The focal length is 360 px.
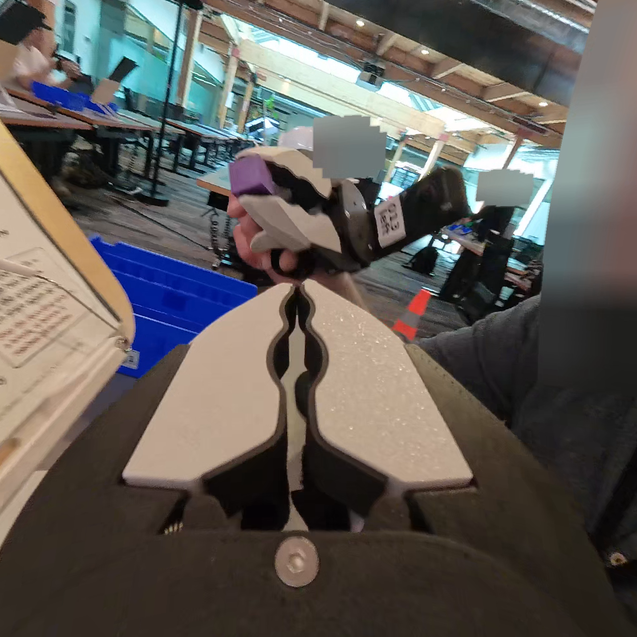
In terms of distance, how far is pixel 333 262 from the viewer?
0.266 metres

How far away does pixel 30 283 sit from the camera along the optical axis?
21.4 centimetres

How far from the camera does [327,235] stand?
0.264 m

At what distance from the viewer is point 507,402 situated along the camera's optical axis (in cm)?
43.2

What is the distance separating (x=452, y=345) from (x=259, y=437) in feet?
1.433

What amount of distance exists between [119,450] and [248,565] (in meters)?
0.034

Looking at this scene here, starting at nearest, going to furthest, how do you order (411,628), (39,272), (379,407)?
(411,628) → (379,407) → (39,272)

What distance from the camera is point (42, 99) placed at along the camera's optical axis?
2491mm

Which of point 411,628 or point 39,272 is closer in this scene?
point 411,628

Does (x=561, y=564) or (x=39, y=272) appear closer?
(x=561, y=564)

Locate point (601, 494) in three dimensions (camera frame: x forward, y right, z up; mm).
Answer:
(316, 234, -146)

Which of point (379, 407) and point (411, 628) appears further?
point (379, 407)

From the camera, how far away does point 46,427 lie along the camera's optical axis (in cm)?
16.8

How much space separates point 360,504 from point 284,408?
2.4cm

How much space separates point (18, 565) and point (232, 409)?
0.130 ft

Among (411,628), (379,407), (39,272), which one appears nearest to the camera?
(411,628)

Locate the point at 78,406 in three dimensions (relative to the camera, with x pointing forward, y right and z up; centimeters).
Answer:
(18.9, -13.2, -4.8)

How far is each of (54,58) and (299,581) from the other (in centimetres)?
422.2

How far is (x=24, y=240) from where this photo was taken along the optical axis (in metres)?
0.224

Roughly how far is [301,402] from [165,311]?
303 millimetres

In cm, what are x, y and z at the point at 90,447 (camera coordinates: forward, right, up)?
(6.6, -4.4, -2.5)

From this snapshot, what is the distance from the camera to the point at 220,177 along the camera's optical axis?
1.966 metres

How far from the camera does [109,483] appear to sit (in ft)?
0.199
